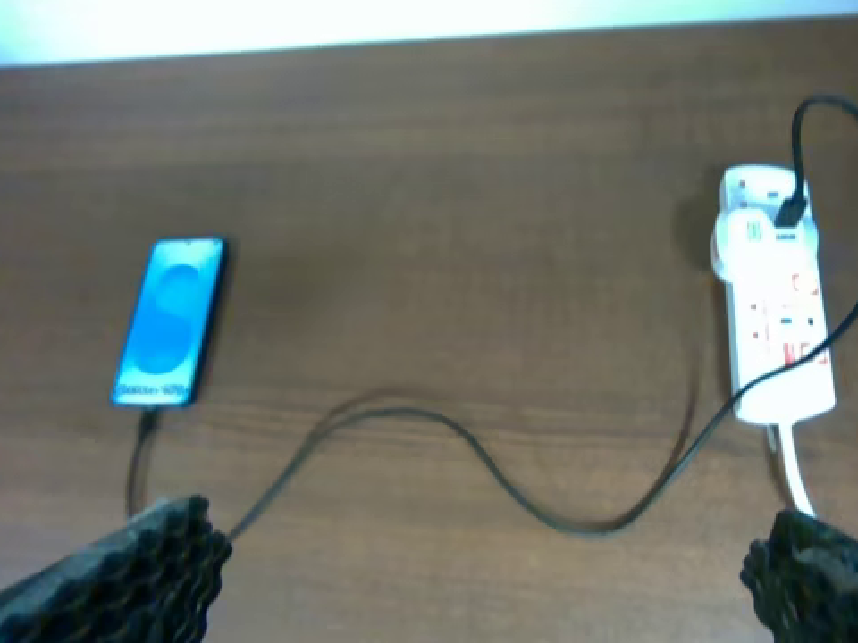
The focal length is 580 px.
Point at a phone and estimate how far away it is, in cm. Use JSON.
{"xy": [159, 368], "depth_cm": 49.2}
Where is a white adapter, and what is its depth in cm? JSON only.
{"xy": [762, 252], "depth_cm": 41.3}
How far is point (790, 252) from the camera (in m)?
0.411
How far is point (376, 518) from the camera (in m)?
0.432
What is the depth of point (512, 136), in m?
0.553
